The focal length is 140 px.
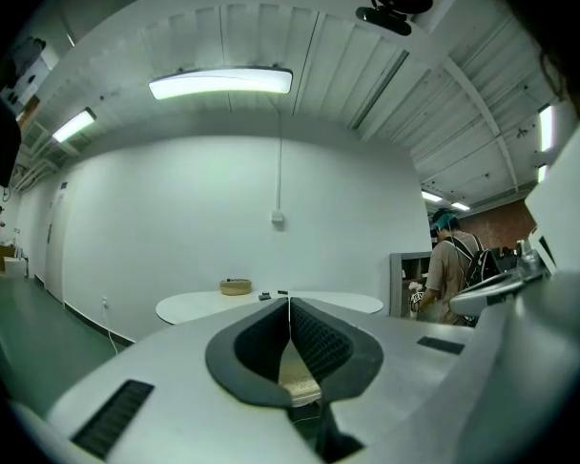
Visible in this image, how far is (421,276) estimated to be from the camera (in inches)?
46.24

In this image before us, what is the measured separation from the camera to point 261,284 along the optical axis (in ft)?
3.55

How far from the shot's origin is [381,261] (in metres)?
1.29

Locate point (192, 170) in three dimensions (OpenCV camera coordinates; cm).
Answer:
(-93.0, -58.0, 114.8)

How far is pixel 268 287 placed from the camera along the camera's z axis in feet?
3.57

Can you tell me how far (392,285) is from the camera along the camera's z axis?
3.991 ft

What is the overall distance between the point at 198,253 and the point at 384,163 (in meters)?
2.31

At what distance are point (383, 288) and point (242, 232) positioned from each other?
142.9 centimetres

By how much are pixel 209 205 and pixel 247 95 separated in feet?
4.23

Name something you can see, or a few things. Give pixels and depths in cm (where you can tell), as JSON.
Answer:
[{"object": "stool seat", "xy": [299, 378]}, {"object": "small bowl", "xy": [235, 288], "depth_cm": 91.4}, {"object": "table", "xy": [199, 307], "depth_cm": 60.1}]

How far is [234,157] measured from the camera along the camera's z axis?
4.068ft

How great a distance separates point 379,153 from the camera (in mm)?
1607

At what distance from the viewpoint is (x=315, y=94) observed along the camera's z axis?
1.21 m

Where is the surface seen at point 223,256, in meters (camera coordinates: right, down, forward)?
(-0.522, 0.194, 1.072)

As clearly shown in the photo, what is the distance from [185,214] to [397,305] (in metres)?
2.10
